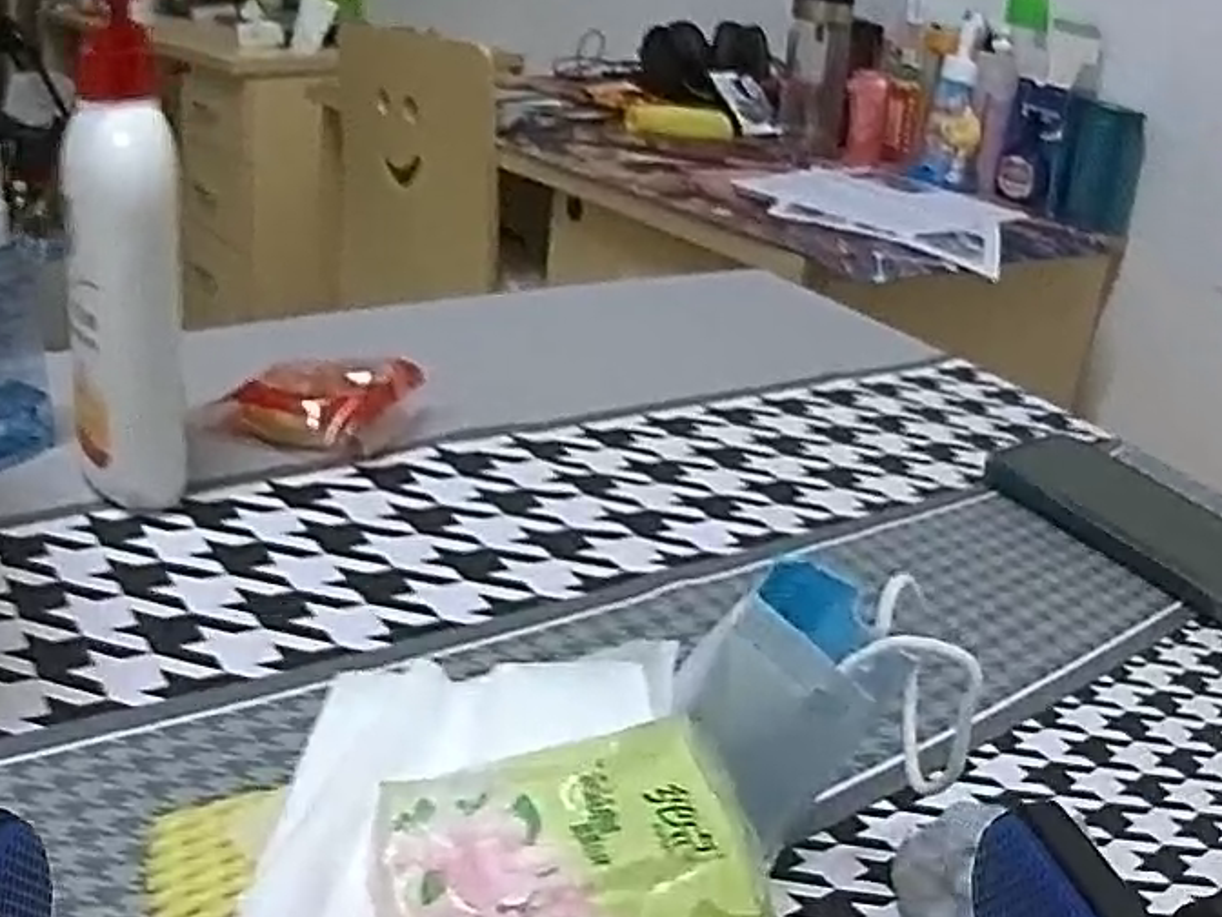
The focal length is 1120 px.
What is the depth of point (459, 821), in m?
0.21
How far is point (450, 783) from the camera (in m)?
0.22
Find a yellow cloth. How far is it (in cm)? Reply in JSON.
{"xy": [200, 886], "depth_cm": 22.6}
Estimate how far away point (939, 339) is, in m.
0.93
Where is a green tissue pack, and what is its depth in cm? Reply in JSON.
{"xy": [573, 886], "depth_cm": 19.8}
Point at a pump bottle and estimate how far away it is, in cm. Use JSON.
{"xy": [122, 295], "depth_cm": 35.7}
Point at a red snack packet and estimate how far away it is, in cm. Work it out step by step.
Position in the image: (319, 395)
Opposite edges: (228, 411), (403, 404)
Size in the image = sqrt((403 - 228)**2 + (411 - 404)**2) = 175 px
Real size ~ 7.2 cm
Distance from the camera = focal length * real size / size in the image = 1120 * 7.2 / 175 = 46.1 cm
